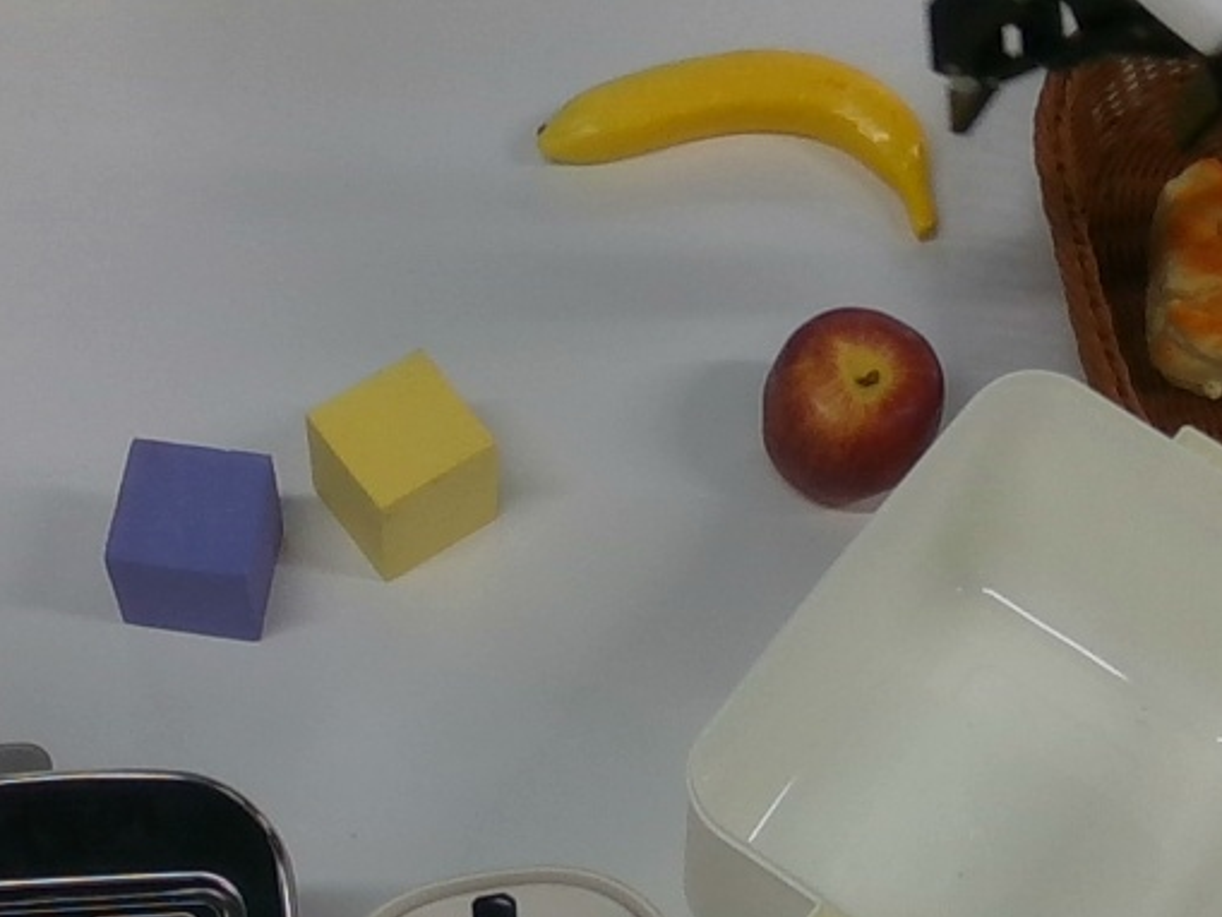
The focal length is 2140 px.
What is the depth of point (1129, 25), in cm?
75.0
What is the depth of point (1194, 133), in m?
0.83
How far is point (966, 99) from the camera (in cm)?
81.8
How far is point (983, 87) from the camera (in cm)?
80.3
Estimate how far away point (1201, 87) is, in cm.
83.1
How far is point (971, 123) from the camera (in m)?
0.82
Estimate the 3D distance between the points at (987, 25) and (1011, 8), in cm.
1.2
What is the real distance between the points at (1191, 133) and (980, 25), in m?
0.13
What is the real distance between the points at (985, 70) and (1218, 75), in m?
0.08
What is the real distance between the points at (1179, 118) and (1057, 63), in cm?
10.0
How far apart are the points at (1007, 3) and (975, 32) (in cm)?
1.9
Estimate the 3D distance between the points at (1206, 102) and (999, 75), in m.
0.09
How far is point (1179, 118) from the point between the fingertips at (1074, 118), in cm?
4.4
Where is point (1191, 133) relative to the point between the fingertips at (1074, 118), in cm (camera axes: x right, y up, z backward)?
4.4, -0.8, 0.7
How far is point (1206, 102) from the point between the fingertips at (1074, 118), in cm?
5.0
